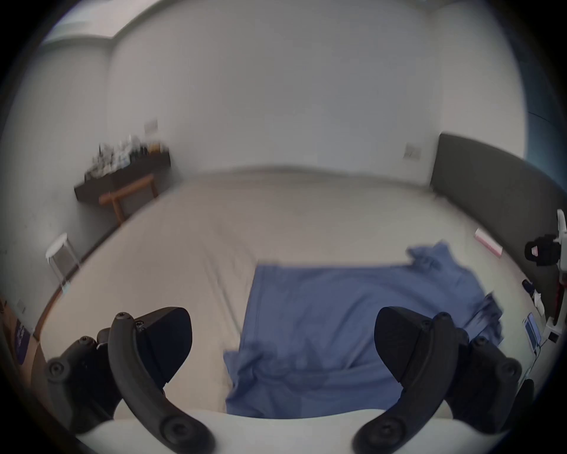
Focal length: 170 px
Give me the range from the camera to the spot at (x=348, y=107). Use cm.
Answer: Its depth is about 89.7 cm.
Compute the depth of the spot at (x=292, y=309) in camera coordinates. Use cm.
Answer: 30.3 cm.
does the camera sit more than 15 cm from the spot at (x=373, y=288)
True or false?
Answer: true
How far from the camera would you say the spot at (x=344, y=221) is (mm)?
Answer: It's about 583 mm away.
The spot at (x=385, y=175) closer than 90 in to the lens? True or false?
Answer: true
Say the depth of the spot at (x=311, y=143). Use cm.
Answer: That's 106.8 cm.
